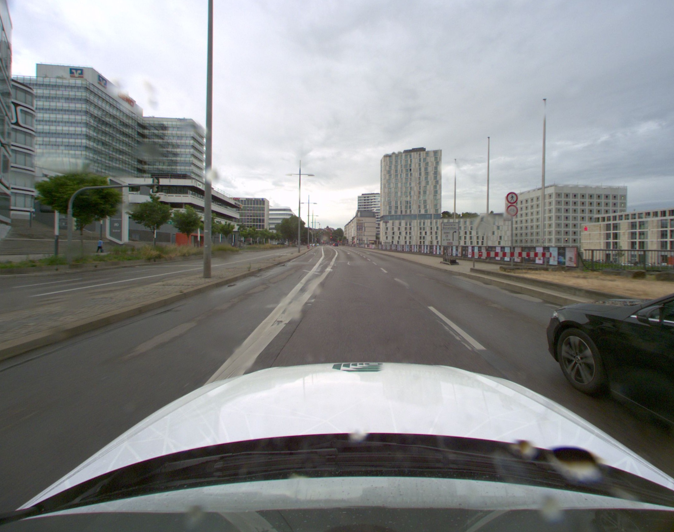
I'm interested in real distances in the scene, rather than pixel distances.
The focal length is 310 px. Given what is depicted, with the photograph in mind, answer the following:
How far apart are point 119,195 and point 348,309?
80.2 feet

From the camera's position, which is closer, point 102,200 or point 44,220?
point 102,200

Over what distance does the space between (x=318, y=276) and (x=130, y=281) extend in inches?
312

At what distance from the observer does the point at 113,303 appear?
24.6 ft

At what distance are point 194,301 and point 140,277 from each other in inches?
360

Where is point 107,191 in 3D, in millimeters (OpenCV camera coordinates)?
(-15974, -5206, 22403)

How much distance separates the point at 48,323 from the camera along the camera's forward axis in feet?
19.1

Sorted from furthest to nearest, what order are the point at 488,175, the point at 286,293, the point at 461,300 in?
the point at 488,175
the point at 286,293
the point at 461,300

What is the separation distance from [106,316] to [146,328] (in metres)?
1.07

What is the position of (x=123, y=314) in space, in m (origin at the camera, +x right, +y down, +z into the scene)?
(-4.44, 0.99, 6.84)

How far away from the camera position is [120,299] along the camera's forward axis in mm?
8065

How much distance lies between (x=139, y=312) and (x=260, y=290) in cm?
358

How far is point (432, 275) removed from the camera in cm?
1409

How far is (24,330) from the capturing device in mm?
5298

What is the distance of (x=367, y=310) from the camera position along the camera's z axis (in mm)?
7020

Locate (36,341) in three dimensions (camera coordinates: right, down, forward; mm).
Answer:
(-4571, 1124, 5092)

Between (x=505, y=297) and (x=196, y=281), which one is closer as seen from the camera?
(x=505, y=297)

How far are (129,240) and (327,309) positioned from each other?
179 ft

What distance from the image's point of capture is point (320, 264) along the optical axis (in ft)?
74.8

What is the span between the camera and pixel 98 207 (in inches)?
870

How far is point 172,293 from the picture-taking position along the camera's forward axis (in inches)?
354

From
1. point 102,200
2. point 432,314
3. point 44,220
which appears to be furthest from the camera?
point 44,220

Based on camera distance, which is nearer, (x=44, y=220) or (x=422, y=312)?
(x=422, y=312)
